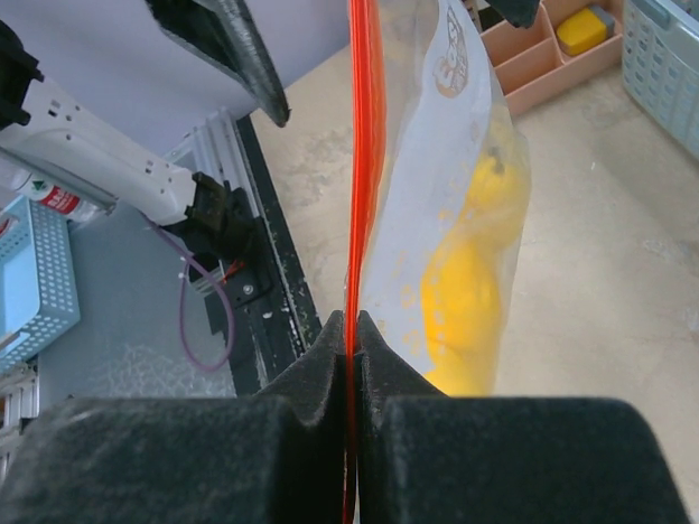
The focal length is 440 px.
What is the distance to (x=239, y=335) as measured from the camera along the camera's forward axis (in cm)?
62.1

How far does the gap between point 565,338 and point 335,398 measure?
439mm

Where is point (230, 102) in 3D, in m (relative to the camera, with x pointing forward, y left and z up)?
(0.808, 0.218, 0.292)

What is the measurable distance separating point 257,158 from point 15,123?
0.398m

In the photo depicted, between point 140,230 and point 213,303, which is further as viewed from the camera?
point 140,230

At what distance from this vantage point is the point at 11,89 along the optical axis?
377 mm

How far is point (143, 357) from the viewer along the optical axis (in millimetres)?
688

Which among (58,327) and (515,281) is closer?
(515,281)

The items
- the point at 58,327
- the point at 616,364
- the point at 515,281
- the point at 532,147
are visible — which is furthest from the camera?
the point at 58,327

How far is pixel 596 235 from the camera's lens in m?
0.470

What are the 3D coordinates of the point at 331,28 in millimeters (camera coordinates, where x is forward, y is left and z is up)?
(747, 31, 395)

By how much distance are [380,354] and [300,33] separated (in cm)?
76.0

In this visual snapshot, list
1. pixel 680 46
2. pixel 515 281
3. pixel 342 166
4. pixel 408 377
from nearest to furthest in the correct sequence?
pixel 408 377 → pixel 680 46 → pixel 515 281 → pixel 342 166

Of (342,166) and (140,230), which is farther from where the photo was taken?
(140,230)

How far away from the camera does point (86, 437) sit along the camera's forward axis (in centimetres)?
3.2

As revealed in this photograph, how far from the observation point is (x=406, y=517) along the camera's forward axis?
0.030 metres

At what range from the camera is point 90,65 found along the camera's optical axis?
0.671 m

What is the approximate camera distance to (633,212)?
46.2 cm

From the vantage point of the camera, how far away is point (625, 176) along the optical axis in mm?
478

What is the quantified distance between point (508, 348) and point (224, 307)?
398 millimetres

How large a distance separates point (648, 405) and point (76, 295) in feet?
2.935

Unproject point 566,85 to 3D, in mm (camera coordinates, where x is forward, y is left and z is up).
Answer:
(534, -265, 216)

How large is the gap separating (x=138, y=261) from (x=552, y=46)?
71.1 centimetres
